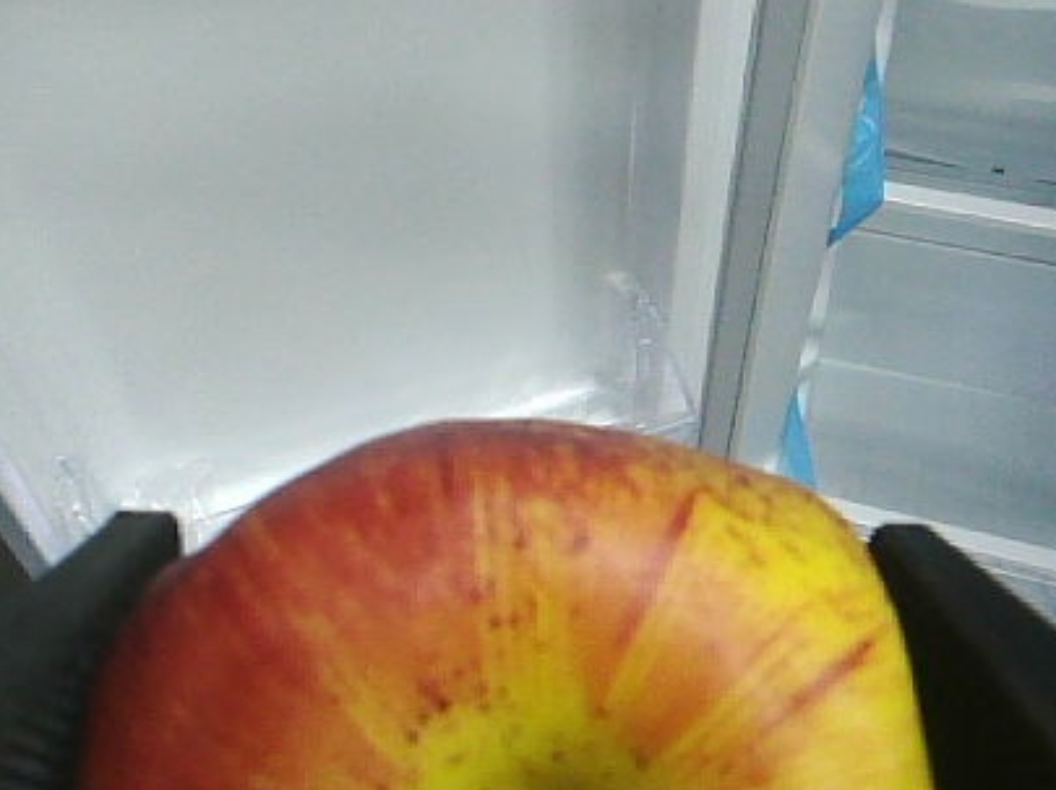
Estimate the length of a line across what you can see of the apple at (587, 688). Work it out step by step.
Real span ≈ 6.0 cm
Opposite edges: (97, 688), (911, 688)
Apparent span = 911 - 97 = 814 px
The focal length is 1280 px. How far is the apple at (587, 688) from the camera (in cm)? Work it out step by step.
Depth = focal length * real span / apparent span = 1280 * 6.0 / 814 = 9.4 cm
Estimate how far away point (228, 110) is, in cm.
46.5
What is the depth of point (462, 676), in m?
0.088
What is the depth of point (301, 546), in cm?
9.5
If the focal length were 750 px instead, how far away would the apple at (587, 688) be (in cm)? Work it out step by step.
Depth = focal length * real span / apparent span = 750 * 6.0 / 814 = 5.5 cm
